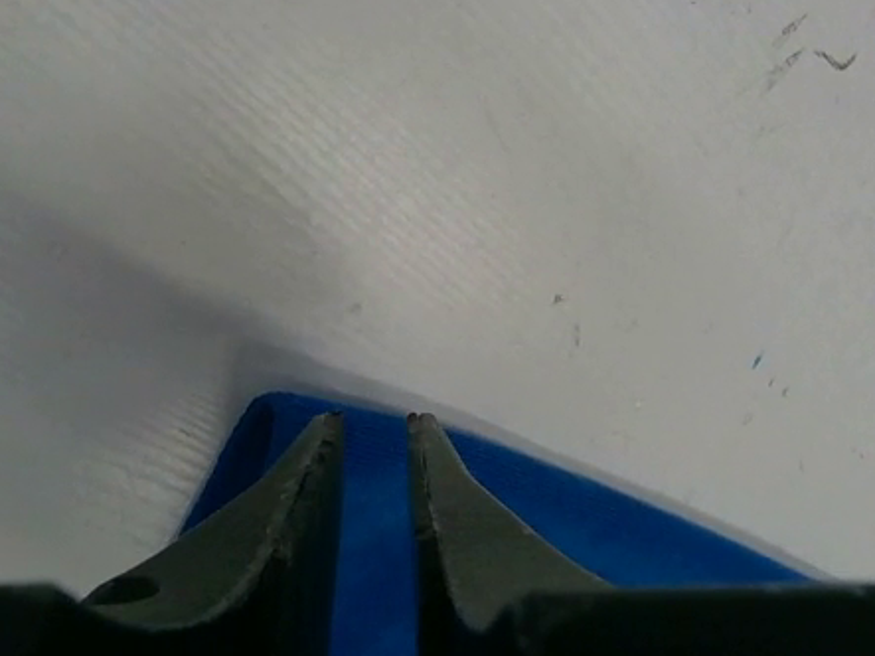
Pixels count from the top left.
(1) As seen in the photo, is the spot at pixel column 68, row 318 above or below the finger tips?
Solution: Above
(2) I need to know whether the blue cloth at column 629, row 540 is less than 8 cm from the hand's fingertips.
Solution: No
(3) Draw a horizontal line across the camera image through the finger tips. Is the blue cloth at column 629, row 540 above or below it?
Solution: Below
